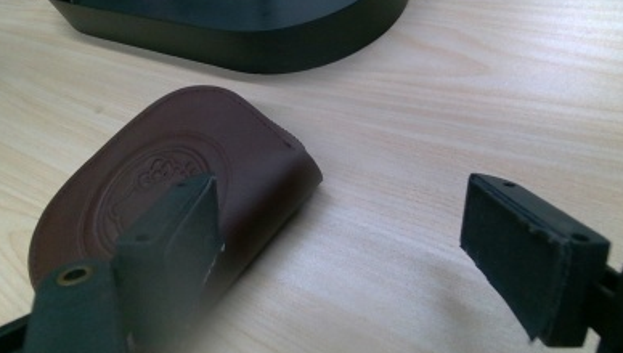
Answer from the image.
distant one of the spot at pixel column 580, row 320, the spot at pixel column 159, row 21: The spot at pixel column 159, row 21.
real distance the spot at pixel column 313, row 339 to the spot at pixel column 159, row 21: 0.188m.
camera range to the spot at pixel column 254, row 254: 0.137m.
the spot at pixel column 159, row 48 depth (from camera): 0.225m.
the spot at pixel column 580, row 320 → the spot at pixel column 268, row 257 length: 0.104m.
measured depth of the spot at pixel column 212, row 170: 0.136m.
